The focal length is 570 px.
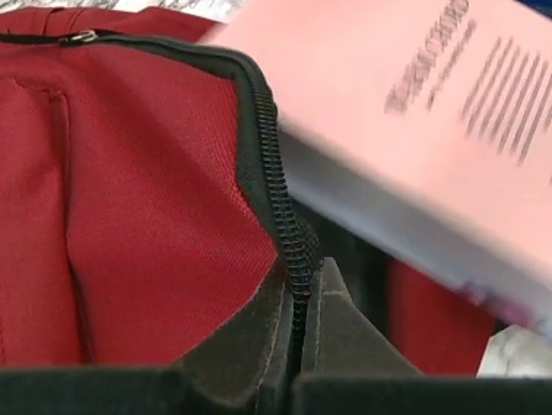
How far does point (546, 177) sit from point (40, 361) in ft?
0.767

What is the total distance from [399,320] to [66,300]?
16.2cm

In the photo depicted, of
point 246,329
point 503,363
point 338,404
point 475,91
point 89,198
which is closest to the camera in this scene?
point 338,404

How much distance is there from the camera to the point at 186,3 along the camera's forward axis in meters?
0.377

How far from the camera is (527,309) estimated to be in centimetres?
27.6

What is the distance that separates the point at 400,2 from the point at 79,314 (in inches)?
8.31

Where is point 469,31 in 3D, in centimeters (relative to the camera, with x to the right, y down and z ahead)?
(9.9, -9.1, 28.4)

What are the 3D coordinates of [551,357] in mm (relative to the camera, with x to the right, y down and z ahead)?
(173, 94, 344)

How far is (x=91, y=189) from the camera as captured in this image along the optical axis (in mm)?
239

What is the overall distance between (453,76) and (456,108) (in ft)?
0.060

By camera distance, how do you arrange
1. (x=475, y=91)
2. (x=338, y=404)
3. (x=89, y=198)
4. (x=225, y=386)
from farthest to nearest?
1. (x=475, y=91)
2. (x=89, y=198)
3. (x=225, y=386)
4. (x=338, y=404)

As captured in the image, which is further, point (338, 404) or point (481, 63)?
point (481, 63)

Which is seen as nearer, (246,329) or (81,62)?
(246,329)

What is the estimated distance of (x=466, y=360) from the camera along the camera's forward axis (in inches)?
11.54

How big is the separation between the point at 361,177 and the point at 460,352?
11.4 cm

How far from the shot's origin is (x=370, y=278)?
320 mm

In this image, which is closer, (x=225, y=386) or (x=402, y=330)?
(x=225, y=386)

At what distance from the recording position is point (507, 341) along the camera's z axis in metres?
0.348

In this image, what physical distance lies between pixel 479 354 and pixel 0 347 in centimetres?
22.5

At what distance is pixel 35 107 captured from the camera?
10.28 inches

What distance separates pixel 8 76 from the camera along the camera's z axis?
0.931 ft

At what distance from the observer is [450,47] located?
0.909 feet

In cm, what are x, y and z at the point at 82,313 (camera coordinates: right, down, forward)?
(-8.0, 4.4, 24.7)
